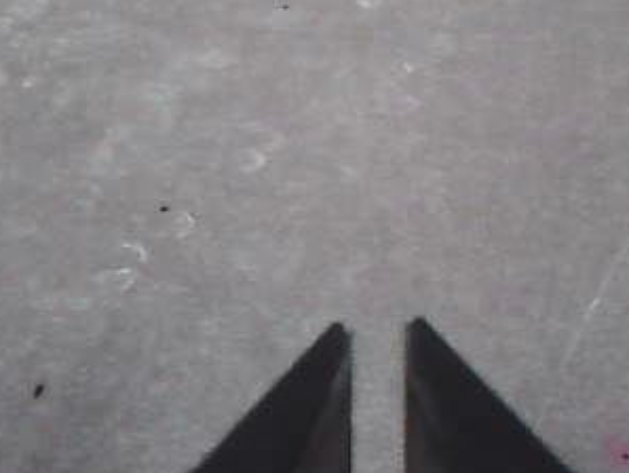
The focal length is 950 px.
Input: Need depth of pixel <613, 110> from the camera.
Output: 38.1 centimetres
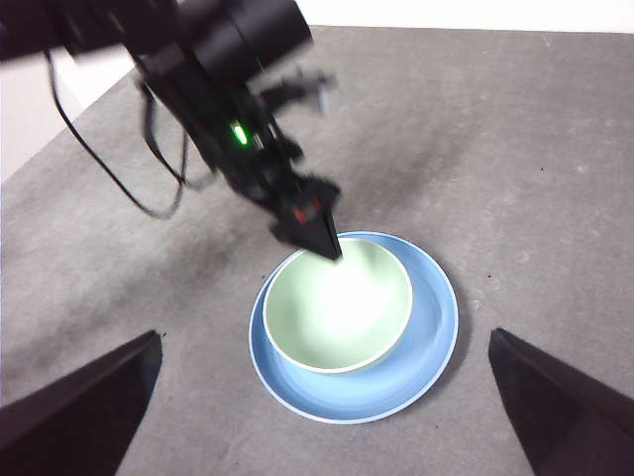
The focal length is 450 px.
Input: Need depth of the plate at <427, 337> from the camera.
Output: 42.1 centimetres
